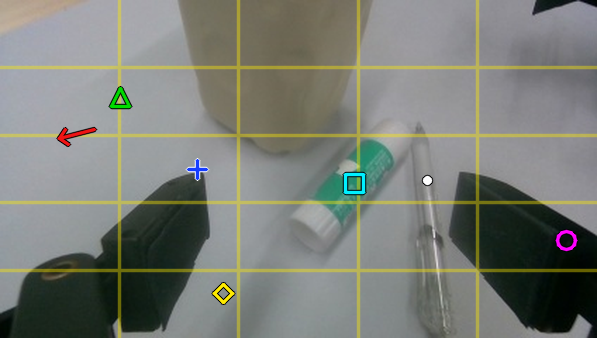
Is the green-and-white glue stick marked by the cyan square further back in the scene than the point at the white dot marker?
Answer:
nope
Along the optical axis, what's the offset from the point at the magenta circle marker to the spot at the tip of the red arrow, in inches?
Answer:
5.1
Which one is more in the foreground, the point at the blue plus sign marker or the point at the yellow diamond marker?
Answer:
point at the yellow diamond marker
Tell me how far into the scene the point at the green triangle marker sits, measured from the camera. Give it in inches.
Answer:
8.5
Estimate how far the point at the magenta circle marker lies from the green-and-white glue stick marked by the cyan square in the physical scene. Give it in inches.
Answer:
4.4
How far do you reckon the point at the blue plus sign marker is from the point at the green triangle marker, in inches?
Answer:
3.4
